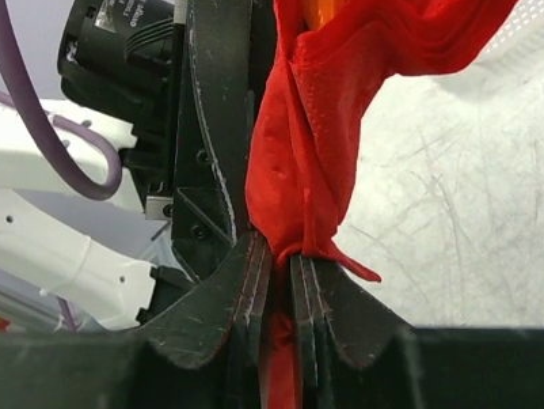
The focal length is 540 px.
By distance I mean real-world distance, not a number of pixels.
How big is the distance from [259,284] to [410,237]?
48.3cm

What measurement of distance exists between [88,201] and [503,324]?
60.5cm

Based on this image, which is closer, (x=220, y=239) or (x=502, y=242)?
(x=220, y=239)

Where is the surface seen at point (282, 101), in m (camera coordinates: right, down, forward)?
(0.002, -0.022, 0.112)

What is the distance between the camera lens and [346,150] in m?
0.109

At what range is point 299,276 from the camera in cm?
10.9

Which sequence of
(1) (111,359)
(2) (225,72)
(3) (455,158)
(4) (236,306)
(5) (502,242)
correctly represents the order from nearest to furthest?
(1) (111,359)
(4) (236,306)
(2) (225,72)
(5) (502,242)
(3) (455,158)

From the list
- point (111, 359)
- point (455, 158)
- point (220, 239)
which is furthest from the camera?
point (455, 158)

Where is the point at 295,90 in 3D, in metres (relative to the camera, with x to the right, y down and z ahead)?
(0.005, -0.023, 0.107)

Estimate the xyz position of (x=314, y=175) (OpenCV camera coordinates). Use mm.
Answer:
(9, -6, 110)

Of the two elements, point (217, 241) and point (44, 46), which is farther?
point (44, 46)

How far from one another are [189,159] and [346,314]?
0.123 meters

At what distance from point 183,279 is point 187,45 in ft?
1.406

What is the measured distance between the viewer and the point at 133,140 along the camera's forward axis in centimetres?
31.8

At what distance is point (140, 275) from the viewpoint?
54.6 cm

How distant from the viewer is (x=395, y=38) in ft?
0.319

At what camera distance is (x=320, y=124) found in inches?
4.15

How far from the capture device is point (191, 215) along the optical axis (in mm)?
200

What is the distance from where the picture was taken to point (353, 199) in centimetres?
64.5

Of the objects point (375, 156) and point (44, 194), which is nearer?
point (375, 156)

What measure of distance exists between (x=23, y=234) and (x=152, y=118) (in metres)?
0.235

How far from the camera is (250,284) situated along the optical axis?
102mm

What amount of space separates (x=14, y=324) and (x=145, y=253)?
22.6 centimetres
